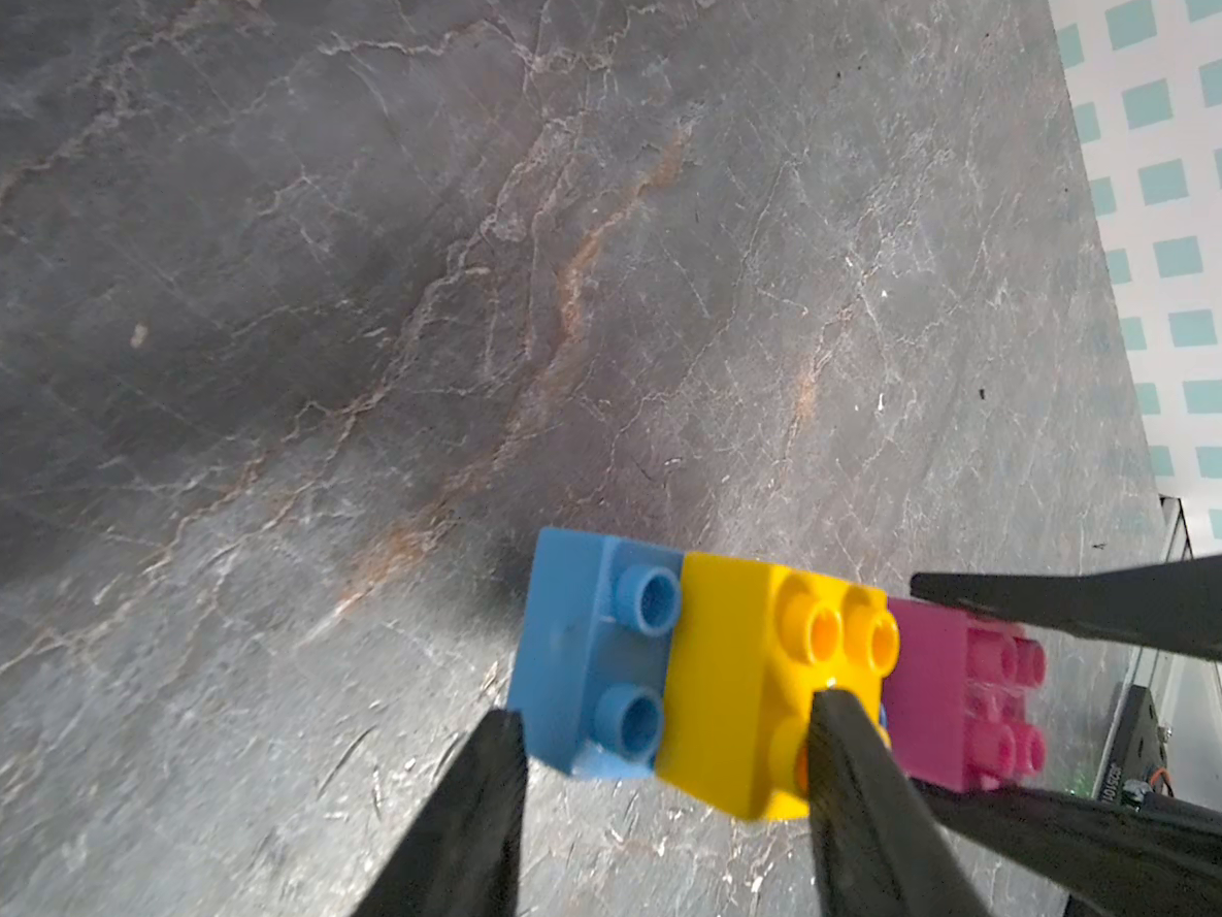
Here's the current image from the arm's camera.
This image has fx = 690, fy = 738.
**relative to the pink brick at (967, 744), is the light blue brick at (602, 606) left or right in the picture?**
Left.

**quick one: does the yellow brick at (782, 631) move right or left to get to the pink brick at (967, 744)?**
Right.

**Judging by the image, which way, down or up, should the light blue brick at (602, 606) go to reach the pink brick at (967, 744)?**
Down.

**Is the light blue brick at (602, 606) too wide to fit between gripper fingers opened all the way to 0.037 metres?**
No.

